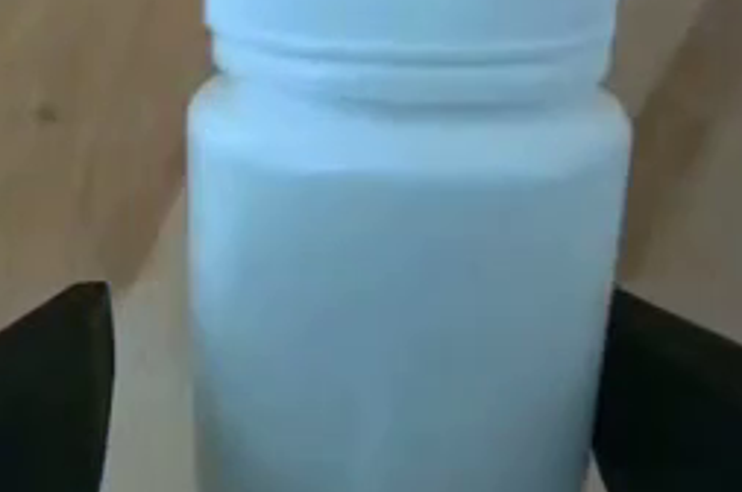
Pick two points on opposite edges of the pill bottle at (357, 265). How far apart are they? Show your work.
Actual size ≈ 4.0 cm
Edge pixels: (189, 265), (614, 265)
Size in the image = 614 - 189 = 425 px
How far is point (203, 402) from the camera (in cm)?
9.8
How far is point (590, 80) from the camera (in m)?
0.09
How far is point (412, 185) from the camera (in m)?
0.08
